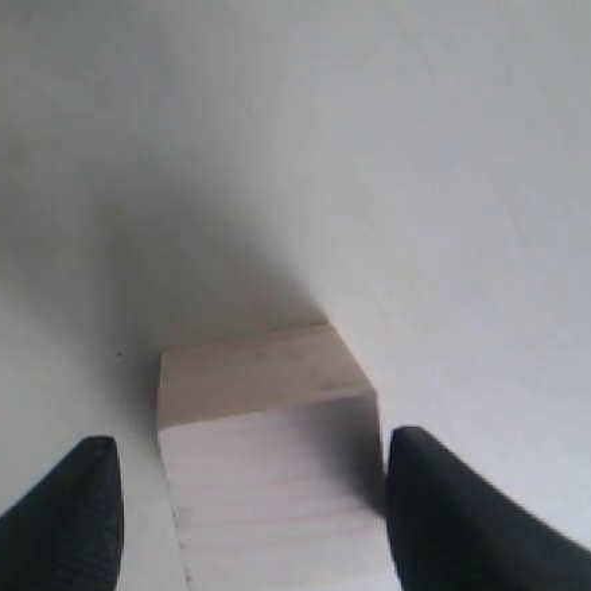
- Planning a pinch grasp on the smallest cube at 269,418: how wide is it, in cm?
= 3.9
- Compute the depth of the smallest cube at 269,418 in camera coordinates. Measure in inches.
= 4.6
